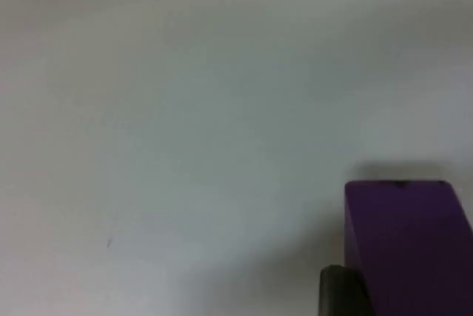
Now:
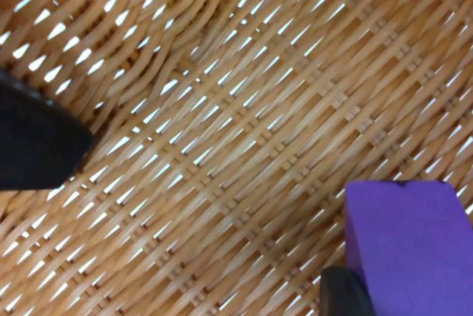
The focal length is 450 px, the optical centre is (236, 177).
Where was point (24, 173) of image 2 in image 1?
moved
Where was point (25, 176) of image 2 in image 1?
moved
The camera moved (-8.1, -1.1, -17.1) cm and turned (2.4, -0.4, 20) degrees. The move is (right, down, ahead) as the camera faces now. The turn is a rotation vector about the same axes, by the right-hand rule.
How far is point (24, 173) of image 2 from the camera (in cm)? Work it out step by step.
Match in image 1: it moved, so can't triangulate
Depth by eye ~ 12.1 cm
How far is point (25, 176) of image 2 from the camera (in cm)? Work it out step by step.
Match in image 1: it moved, so can't triangulate
Depth by eye ~ 12.2 cm
